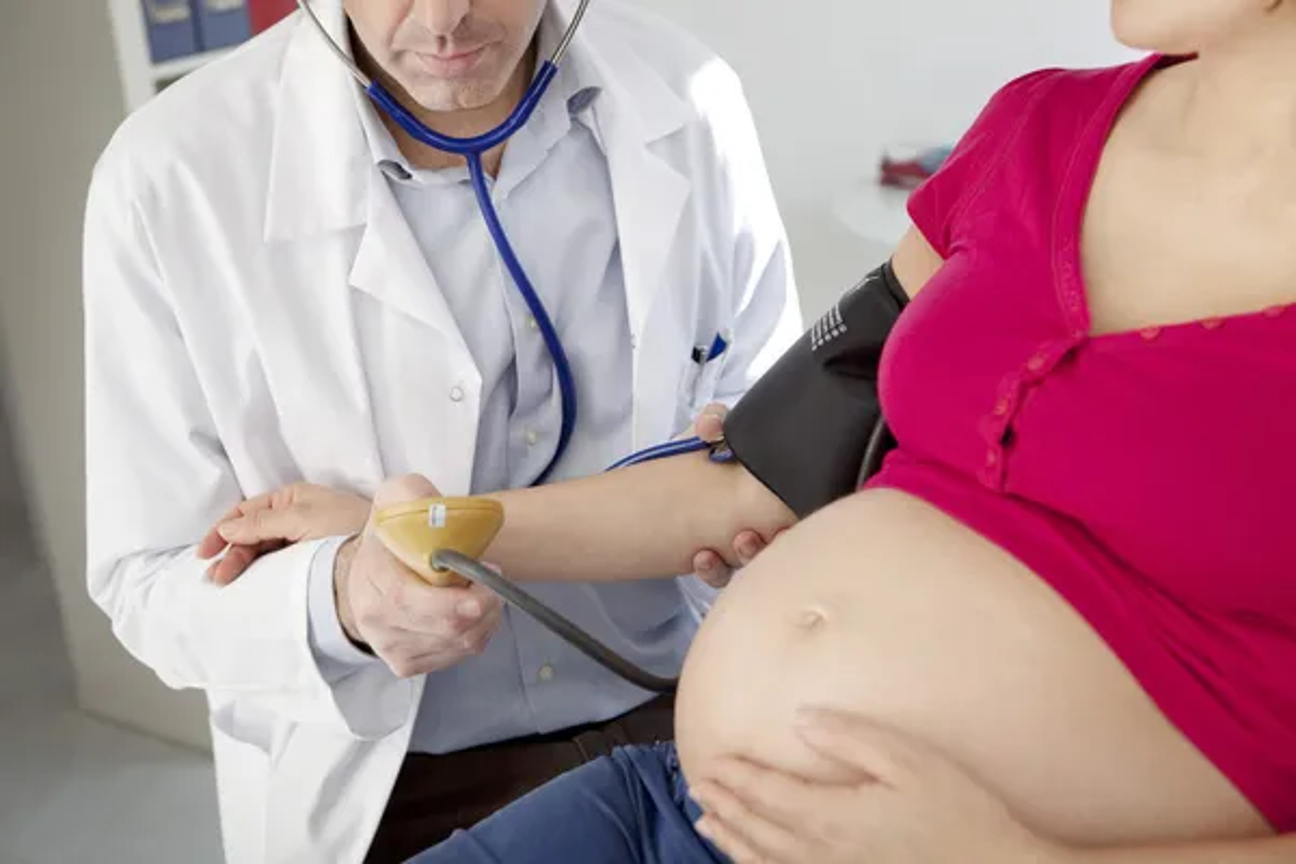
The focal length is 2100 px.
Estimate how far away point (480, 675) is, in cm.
144.5
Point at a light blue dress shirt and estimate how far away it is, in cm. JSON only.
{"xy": [530, 420], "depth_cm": 143.3}
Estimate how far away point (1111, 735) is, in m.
1.08
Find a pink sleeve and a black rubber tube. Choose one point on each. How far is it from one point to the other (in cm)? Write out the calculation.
Pink sleeve: at (970, 165), depth ≈ 122.7 cm
Black rubber tube: at (554, 621), depth ≈ 115.6 cm
Gap in the image plane ≈ 35.3 cm
Depth gap = 122.7 - 115.6 = 7.1 cm
Distance = √(gap in the image plane² + depth gap²) = √(35.3² + 7.1²) = 36.0 cm
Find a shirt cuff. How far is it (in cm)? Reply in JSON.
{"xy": [329, 623], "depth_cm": 129.3}
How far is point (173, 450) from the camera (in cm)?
136.3
